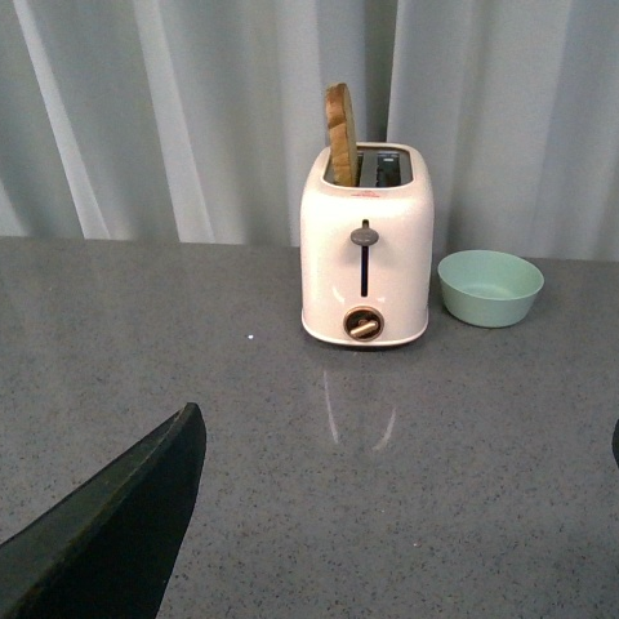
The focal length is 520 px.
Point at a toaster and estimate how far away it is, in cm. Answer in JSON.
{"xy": [366, 232], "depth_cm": 44.2}
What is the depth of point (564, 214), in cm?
71.9
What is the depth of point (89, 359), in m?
0.53
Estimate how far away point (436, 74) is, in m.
0.62
